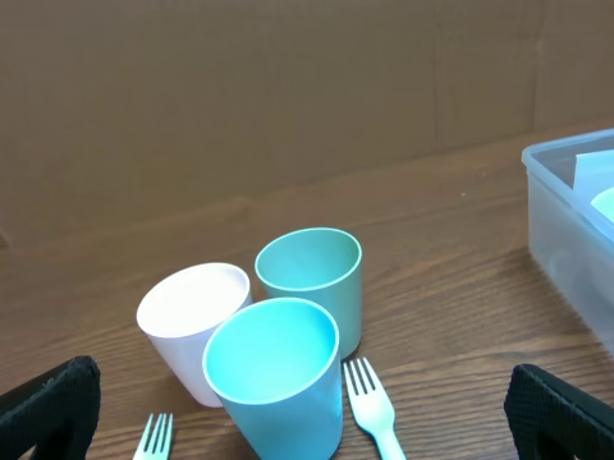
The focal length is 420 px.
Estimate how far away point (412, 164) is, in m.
0.600
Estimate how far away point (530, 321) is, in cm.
31.1
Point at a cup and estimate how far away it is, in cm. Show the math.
Position in the image: (198, 295)
Opposite edges: (174, 373), (207, 263)
Size in the image = √((207 − 174)² + (373 − 263)²) = 115 px
Real size ≈ 7.8 cm
Distance from the camera = focal length × real size / size in the image = 420 × 7.8 / 115 = 28.5 cm
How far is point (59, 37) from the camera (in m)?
0.489
